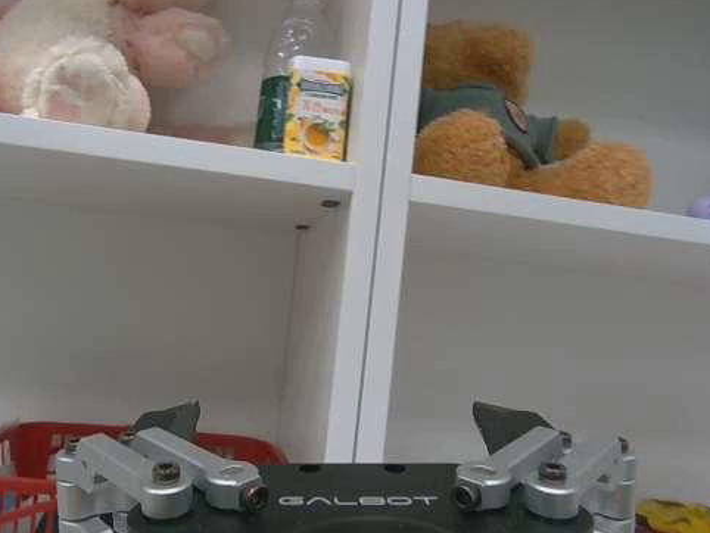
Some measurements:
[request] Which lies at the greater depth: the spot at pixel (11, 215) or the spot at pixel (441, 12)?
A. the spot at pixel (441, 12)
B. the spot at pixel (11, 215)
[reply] A. the spot at pixel (441, 12)
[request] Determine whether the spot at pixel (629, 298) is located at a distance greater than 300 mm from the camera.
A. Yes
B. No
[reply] A. Yes
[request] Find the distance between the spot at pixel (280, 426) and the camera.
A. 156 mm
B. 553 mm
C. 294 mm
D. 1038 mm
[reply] B. 553 mm
